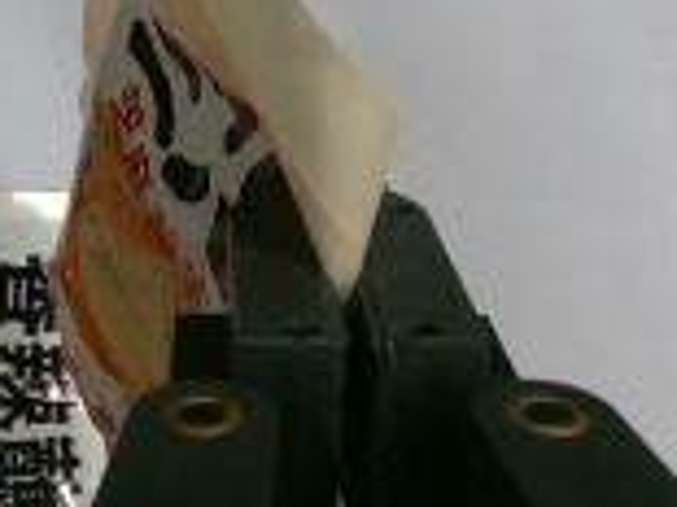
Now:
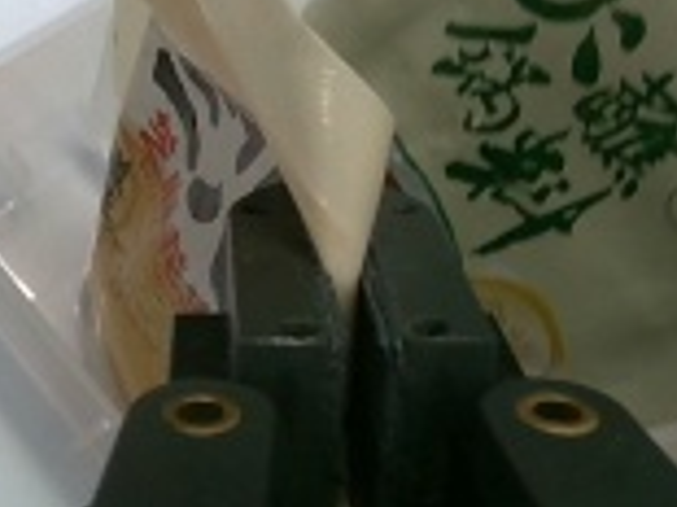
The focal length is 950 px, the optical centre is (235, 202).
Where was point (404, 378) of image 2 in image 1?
on the gripper
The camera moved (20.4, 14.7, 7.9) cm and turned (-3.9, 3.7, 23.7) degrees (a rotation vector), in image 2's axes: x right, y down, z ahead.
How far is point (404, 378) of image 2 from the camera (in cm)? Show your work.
Same point in image 1: it moves with the camera, so can't triangulate
Depth by eye ≈ 7.8 cm
